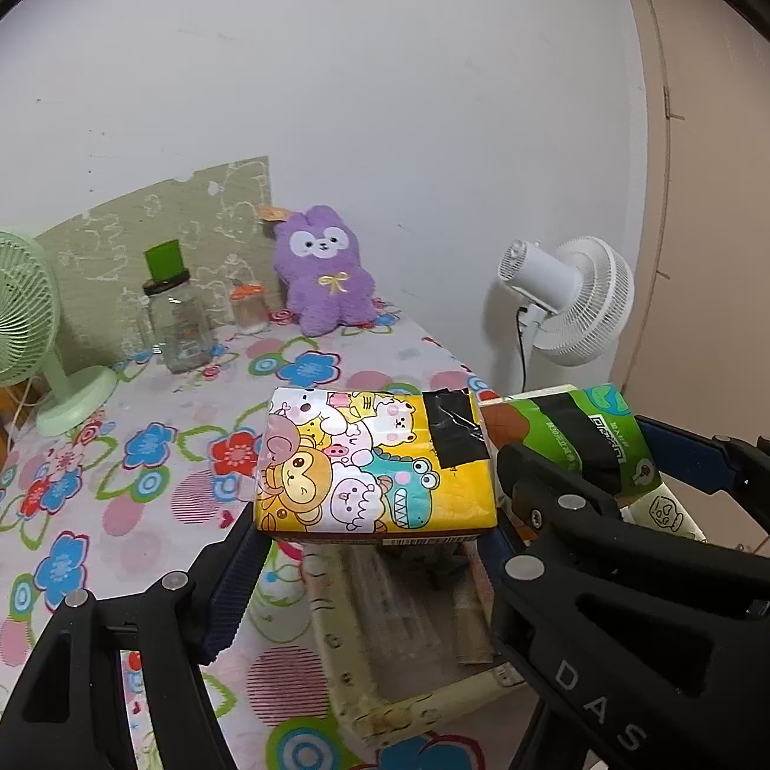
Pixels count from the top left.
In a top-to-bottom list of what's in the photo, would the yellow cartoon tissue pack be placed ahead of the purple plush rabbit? no
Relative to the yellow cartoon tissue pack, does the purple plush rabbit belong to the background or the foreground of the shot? the background
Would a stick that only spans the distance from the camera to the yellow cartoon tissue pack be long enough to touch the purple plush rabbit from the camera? no
